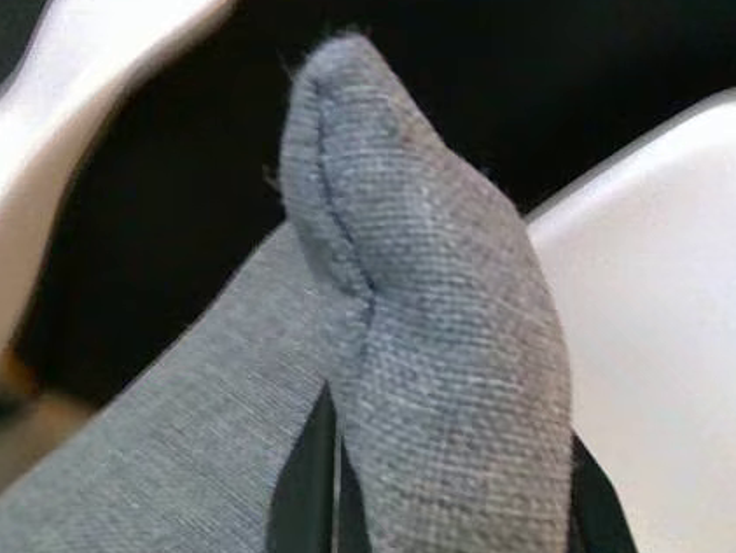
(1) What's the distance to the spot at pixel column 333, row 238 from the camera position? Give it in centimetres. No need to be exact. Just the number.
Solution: 7
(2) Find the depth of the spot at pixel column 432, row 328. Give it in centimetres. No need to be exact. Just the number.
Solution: 7
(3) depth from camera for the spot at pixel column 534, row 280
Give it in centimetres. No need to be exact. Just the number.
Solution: 8
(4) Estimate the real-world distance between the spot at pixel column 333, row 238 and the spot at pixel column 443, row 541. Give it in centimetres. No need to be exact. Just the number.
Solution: 3
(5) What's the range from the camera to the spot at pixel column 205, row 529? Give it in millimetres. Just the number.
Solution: 118
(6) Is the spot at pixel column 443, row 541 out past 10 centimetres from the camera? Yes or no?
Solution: no
